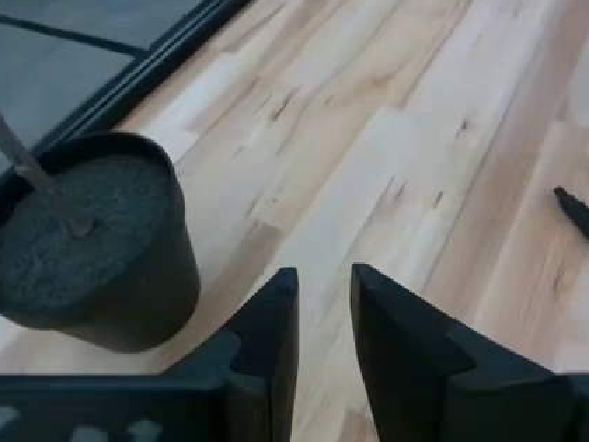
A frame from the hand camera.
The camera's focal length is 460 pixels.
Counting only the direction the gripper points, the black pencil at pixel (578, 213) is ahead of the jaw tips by 0.173 metres.
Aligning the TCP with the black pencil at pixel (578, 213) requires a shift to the right.
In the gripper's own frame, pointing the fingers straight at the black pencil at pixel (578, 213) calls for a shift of 0.180 metres right and 0.047 metres down.
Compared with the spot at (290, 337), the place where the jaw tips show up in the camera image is higher.
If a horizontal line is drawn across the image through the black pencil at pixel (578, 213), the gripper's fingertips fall below it.
